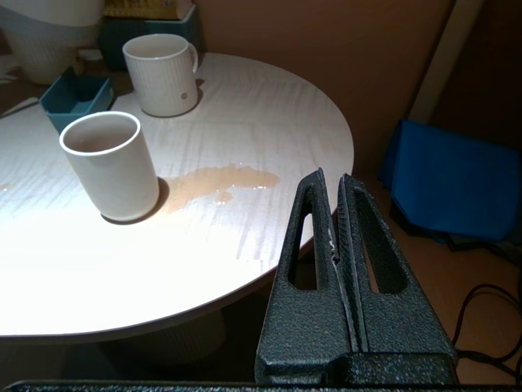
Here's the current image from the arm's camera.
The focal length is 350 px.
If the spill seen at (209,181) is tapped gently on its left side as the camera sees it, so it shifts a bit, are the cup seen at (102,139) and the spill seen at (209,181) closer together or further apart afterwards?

further apart

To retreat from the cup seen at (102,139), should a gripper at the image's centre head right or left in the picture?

right

